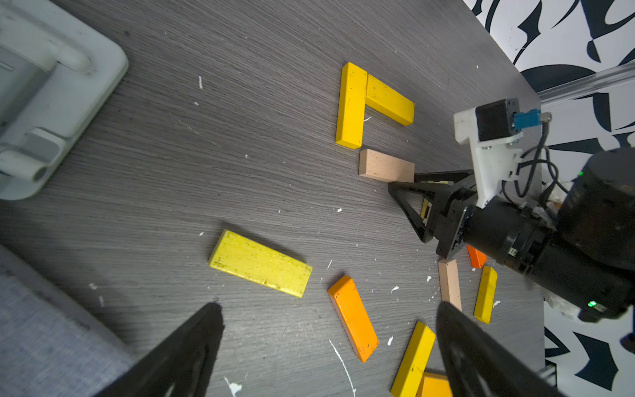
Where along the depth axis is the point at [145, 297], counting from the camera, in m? Its depth is about 0.159 meters.
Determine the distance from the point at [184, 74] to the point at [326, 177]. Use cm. I get 15.5 centimeters.
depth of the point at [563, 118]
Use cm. Estimated at 70.6 centimeters.
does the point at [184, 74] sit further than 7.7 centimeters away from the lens yes
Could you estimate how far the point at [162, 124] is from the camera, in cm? Maybe 17.0 centimeters.
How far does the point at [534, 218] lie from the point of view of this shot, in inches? The depth is 7.7 inches.
